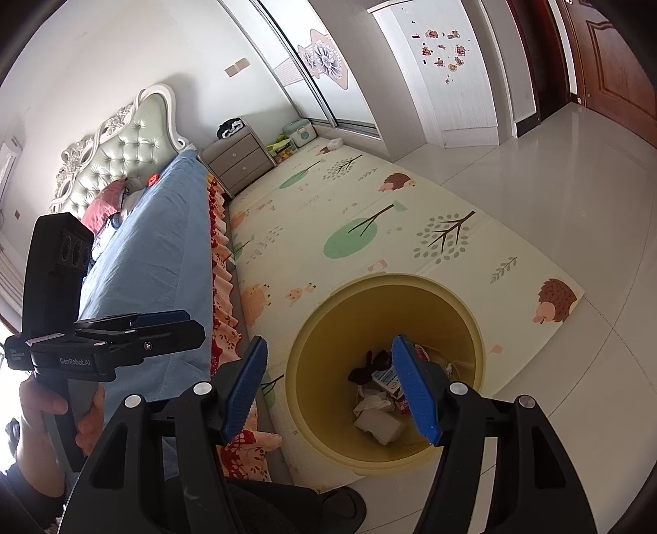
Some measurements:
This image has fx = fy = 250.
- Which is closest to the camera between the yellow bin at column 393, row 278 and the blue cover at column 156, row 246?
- the yellow bin
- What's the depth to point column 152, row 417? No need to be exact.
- 61 millimeters
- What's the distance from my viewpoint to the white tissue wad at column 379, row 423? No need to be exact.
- 425 millimeters
